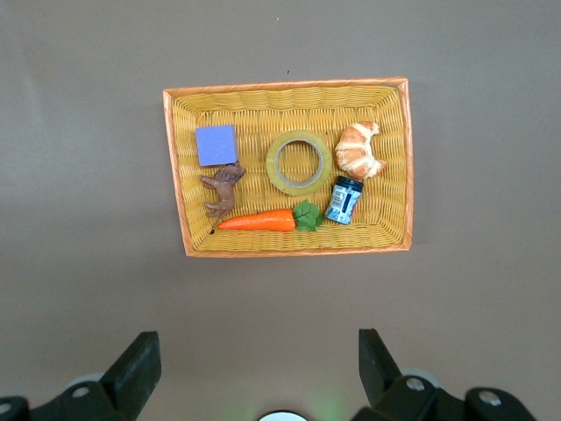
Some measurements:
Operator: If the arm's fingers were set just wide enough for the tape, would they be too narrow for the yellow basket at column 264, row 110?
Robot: Yes.
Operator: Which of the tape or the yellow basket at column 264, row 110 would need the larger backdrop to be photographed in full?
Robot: The yellow basket.
